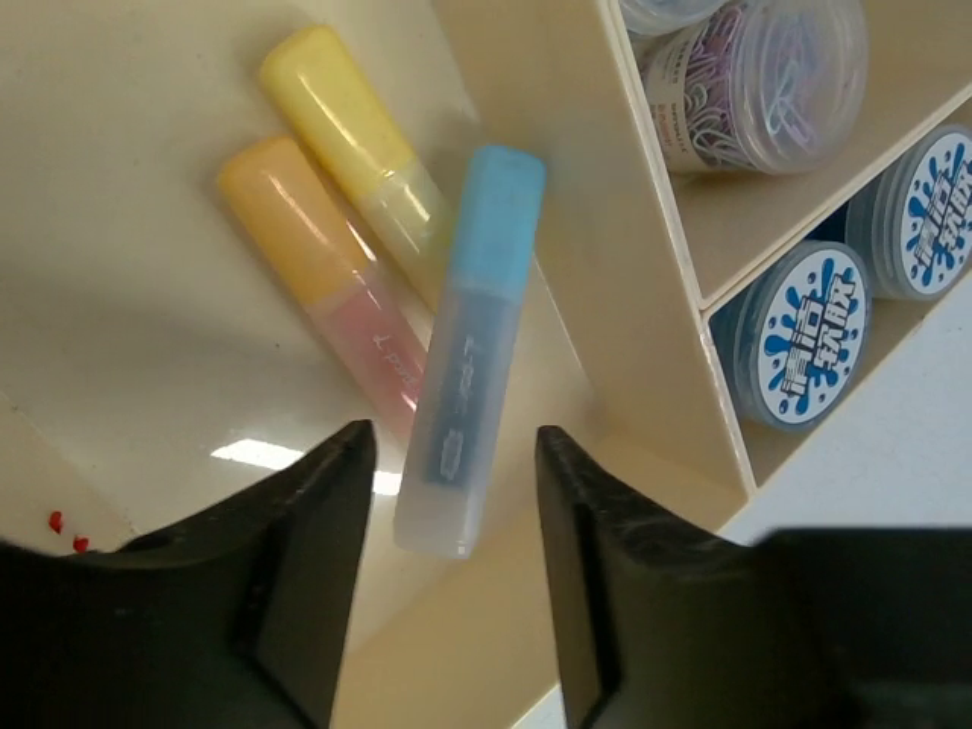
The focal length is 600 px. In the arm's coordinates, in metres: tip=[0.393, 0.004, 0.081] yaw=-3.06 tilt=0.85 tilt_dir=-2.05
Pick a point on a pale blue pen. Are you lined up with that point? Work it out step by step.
Pale blue pen: at (447, 477)
Spot straight below the gripper: (430, 424)
Error right in the image ≈ 0.003 m
Error up in the image ≈ -0.014 m
Image right, in the arm's axes = (cos(yaw), sin(yaw)) = (cos(-3.06), sin(-3.06)) = (-0.997, -0.082)
Image up, in the arm's axes = (-sin(yaw), cos(yaw)) = (0.082, -0.997)
Move = error right · image right + error up · image up = 0.003 · (-0.997, -0.082) + (-0.014) · (0.082, -0.997) = (-0.004, 0.014) m
Target = tip + move = (0.393, 0.004) + (-0.004, 0.014) = (0.389, 0.018) m
Length of the move = √((-0.004)² + 0.014²) = 0.015 m
Lined up (within 0.02 m)? 0.015 < 0.02, so yes
